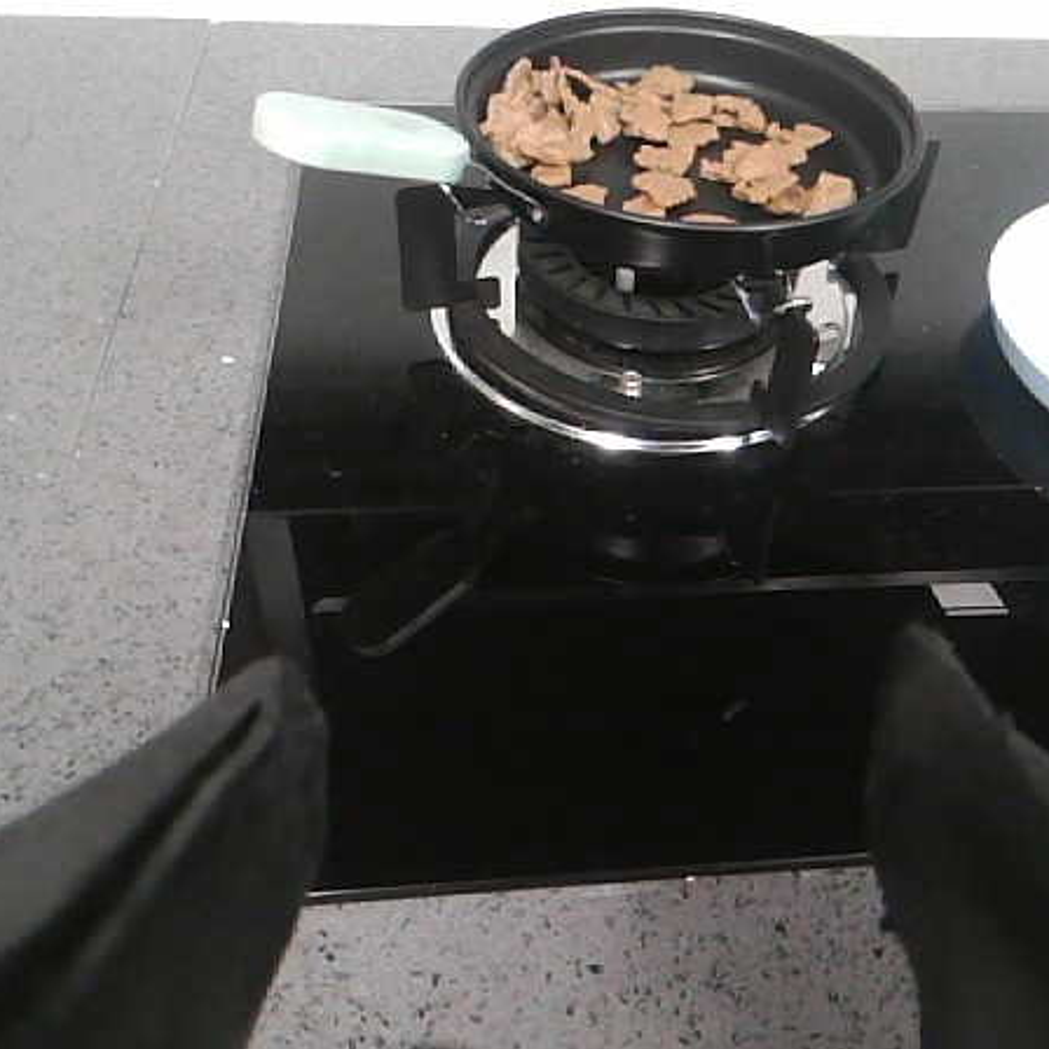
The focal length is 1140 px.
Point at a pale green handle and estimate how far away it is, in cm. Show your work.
Location: (312, 132)
Edge pixels: (254, 122), (469, 156)
Size in pixels = √((469 − 254)² + (156 − 122)²) = 218 px
True size ≈ 6.2 cm
Depth = focal length × true size ÷ size in pixels = 1140 × 6.2 ÷ 218 = 32.4 cm
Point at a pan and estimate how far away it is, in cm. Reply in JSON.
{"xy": [797, 76], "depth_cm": 45.5}
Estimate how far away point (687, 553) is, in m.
0.37
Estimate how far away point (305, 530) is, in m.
0.37
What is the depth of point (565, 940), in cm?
28.4
